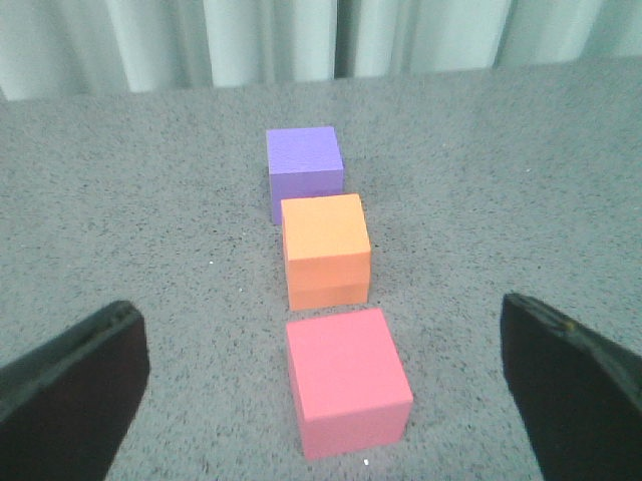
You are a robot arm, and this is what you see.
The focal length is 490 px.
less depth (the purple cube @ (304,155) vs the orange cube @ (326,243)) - the orange cube
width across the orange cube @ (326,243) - 5.9 cm
